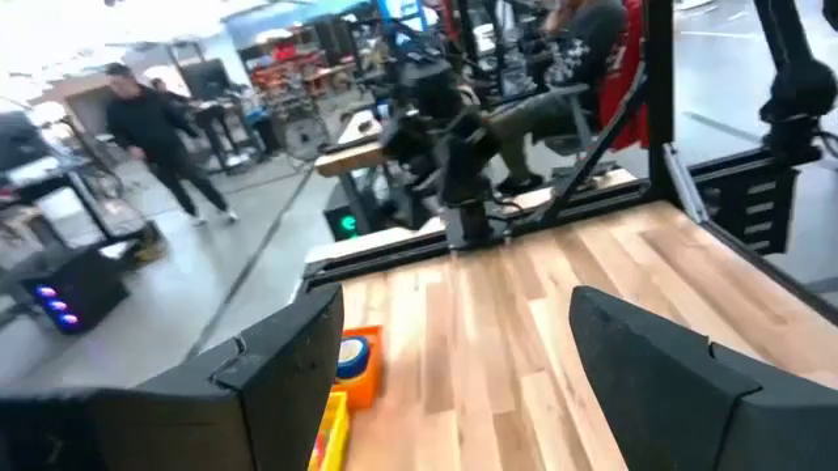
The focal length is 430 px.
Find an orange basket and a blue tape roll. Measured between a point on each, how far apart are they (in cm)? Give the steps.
Orange basket: at (359, 386), depth ~ 56.1 cm
Blue tape roll: at (354, 357), depth ~ 58.7 cm
Difference across the image ~ 3.3 cm
Depth difference = 58.7 - 56.1 = 2.6 cm
Total distance = sqrt(difference across the image**2 + depth difference**2) = sqrt(3.3**2 + 2.6**2) = 4.2 cm
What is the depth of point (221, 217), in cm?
450.8
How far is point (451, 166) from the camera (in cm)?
49.3
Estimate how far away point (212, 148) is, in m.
5.521
